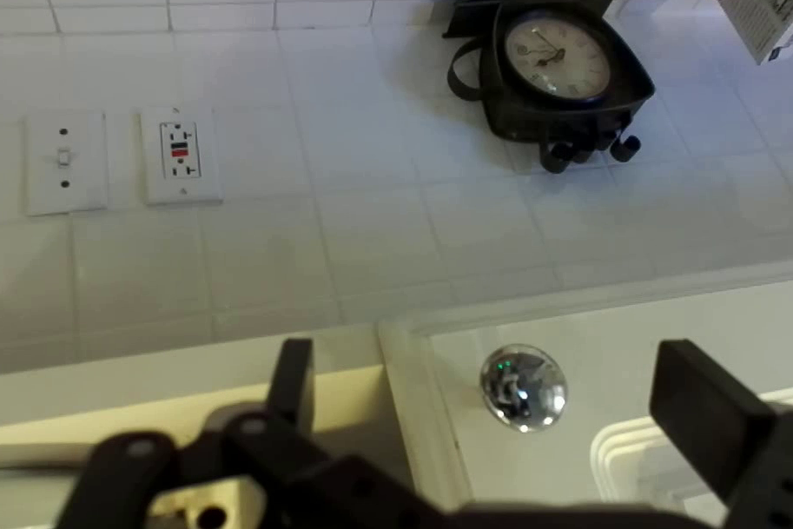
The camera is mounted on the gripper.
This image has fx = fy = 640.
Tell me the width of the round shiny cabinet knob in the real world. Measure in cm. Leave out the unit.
2.8
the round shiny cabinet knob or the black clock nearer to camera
round shiny cabinet knob
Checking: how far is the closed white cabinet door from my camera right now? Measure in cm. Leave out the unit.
24.1
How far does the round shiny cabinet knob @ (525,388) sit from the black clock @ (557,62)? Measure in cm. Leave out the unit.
58.3
